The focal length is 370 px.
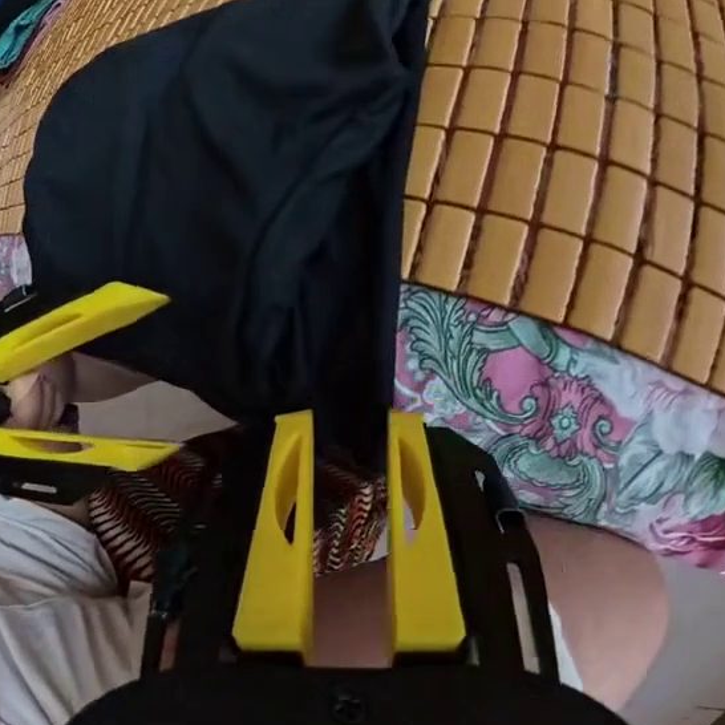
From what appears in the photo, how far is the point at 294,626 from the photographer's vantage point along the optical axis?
0.175 ft

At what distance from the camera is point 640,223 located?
5.64 inches

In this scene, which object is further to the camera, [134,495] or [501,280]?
[134,495]

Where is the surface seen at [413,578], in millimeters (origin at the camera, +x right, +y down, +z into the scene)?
(10, 41, 63)

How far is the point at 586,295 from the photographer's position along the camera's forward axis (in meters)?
0.155

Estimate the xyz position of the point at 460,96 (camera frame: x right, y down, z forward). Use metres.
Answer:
(0.052, -0.142, 0.170)

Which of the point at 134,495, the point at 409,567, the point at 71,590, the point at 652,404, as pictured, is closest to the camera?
the point at 409,567

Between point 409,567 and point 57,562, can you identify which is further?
point 57,562

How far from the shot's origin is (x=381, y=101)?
18.4 cm

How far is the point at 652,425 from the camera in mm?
148

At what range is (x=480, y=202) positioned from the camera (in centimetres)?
17.1

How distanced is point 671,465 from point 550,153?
0.533 feet

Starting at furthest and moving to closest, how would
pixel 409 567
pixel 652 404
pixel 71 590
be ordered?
1. pixel 71 590
2. pixel 652 404
3. pixel 409 567

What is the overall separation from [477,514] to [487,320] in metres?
0.118

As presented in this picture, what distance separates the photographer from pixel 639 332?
0.146m

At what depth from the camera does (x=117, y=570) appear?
31.0 centimetres

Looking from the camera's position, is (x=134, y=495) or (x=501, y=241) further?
(x=134, y=495)

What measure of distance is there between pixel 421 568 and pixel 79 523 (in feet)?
1.459

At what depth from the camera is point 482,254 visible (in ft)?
0.563

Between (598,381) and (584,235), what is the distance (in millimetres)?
68

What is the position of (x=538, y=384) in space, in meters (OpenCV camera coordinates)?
(0.084, 0.009, 0.168)

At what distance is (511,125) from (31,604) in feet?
1.634

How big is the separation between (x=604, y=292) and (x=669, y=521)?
125mm
